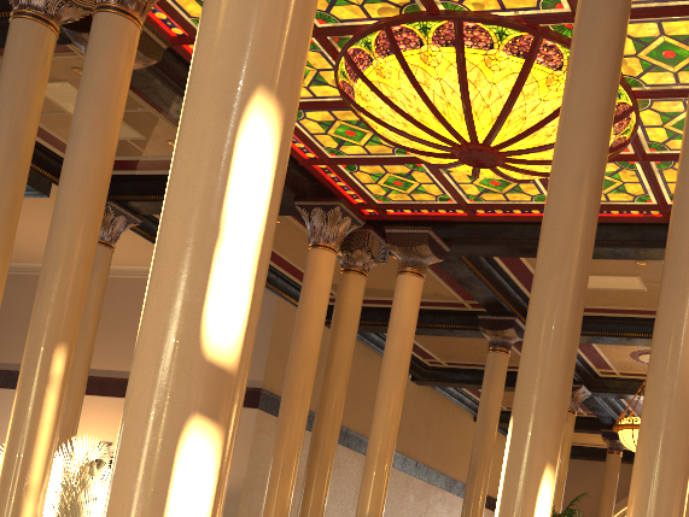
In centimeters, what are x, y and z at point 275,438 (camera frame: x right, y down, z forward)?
(-83, 213, 1277)

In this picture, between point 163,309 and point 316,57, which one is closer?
point 163,309

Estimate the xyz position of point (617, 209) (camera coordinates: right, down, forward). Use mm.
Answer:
(3166, -614, 12513)

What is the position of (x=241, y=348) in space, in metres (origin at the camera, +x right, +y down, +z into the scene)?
(-0.32, 0.28, 3.40)

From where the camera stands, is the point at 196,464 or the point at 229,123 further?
the point at 229,123

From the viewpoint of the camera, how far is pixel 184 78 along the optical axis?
38.2 ft

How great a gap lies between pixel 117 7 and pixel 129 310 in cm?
1072

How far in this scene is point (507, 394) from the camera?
2328cm

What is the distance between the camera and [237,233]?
11.3ft

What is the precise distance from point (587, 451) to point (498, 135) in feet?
62.2

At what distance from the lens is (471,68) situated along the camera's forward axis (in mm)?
9736

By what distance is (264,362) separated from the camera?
1764cm

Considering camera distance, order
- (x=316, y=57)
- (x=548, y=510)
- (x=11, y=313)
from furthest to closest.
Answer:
(x=11, y=313) > (x=316, y=57) > (x=548, y=510)

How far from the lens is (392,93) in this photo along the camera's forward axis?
408 inches

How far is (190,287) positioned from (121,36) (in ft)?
20.0

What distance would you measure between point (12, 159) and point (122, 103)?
3.25ft

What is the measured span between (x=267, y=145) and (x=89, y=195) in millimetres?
5396

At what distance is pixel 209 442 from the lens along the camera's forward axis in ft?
10.7

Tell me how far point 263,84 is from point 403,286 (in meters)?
10.2

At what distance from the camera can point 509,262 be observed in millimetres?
15145

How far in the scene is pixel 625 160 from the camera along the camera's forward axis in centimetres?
1132

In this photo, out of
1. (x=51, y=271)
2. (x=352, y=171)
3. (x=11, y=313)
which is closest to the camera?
(x=51, y=271)

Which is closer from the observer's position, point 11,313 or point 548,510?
point 548,510
